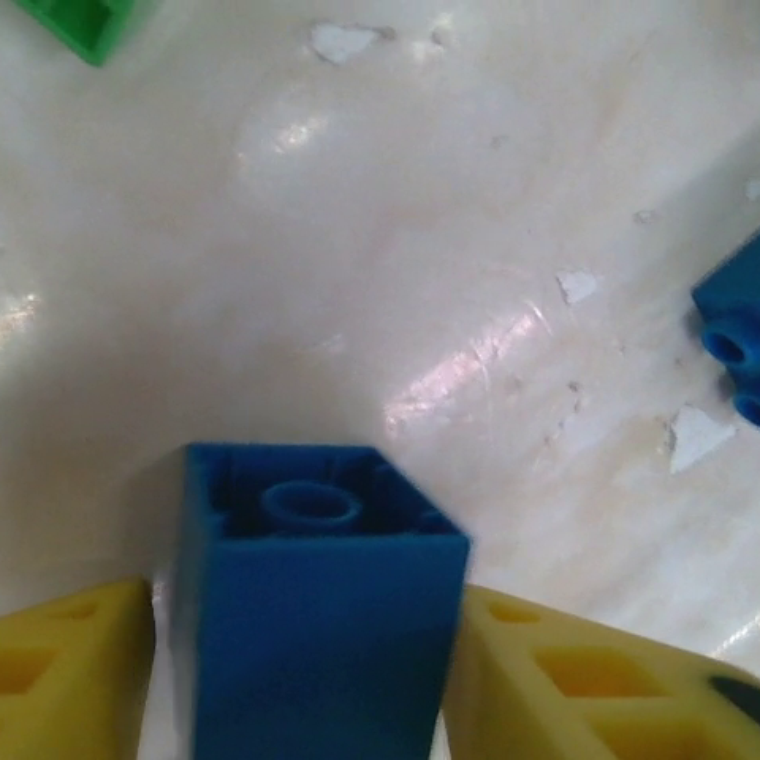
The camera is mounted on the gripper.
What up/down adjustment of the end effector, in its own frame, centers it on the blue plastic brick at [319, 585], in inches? up: 0.7 inches
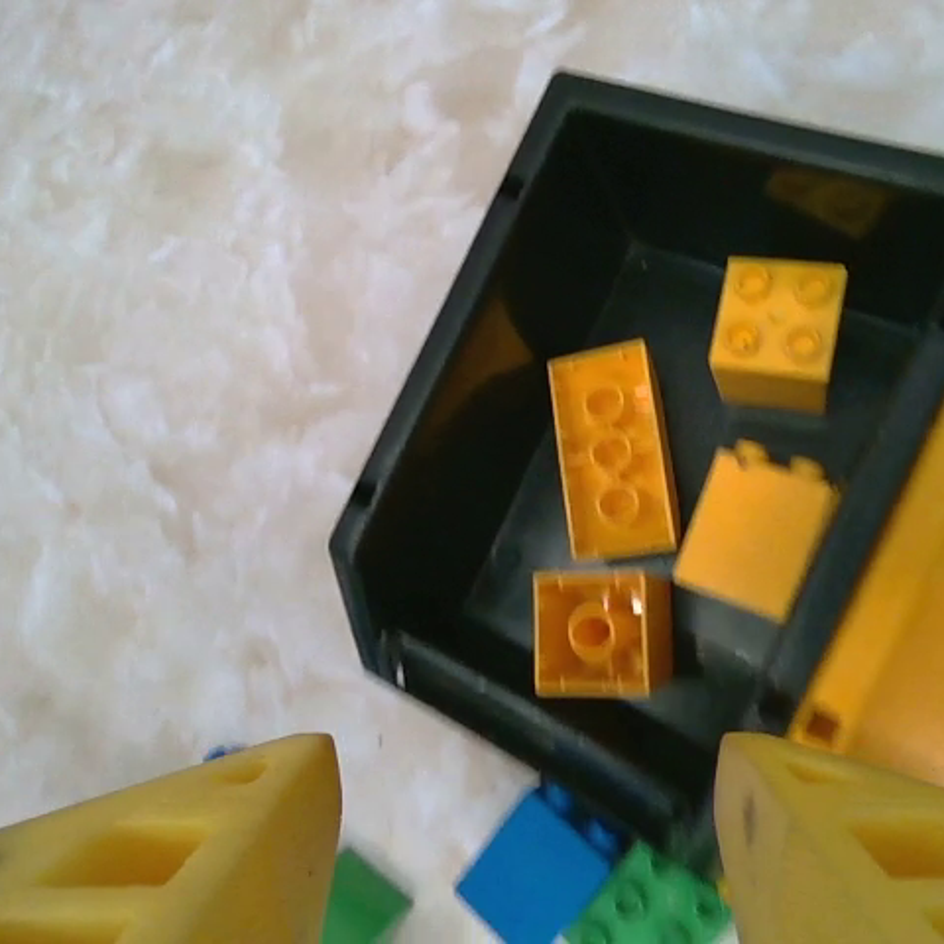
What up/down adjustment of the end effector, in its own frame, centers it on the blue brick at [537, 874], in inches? down: 4.8 inches
